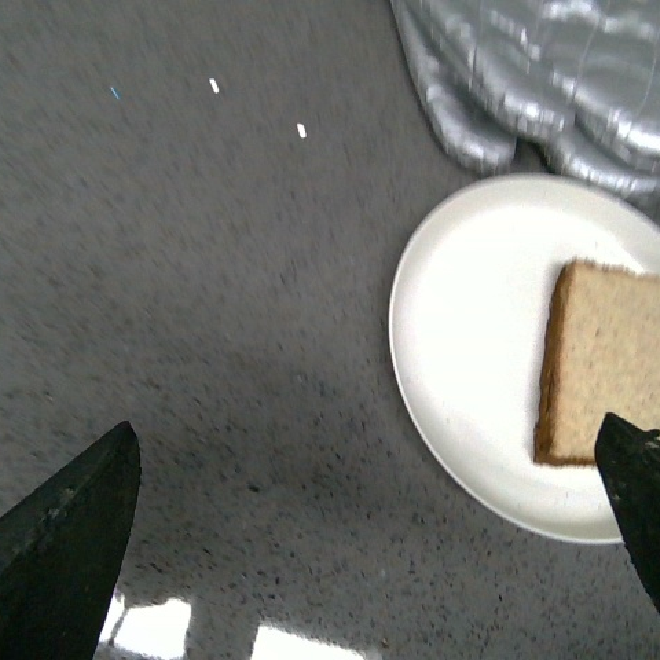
Where does the bread sit, left or right, with respect to the gripper?
=> Right.
From the tips of the fingers, how far forward along the approach axis is the bread? Answer in m.
=> 0.157m.
